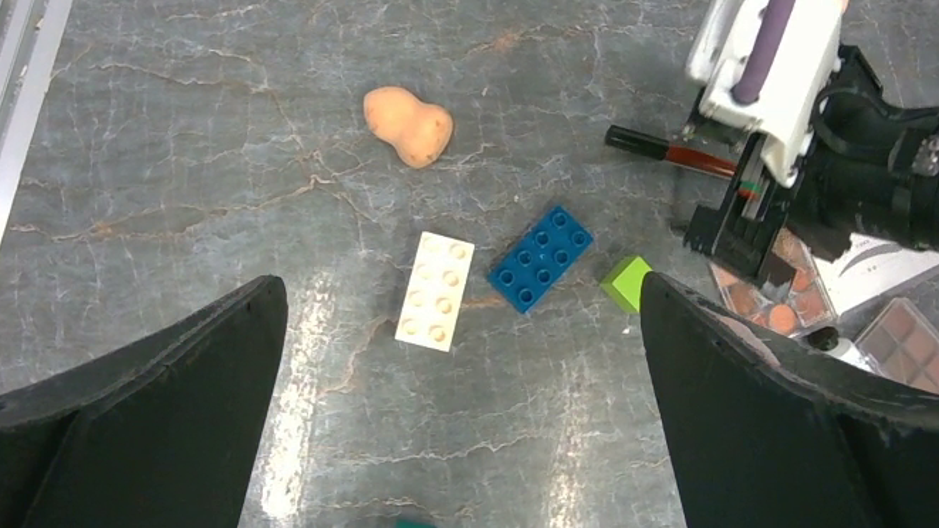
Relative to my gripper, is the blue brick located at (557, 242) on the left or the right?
right
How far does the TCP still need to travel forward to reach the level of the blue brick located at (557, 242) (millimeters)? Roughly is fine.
142
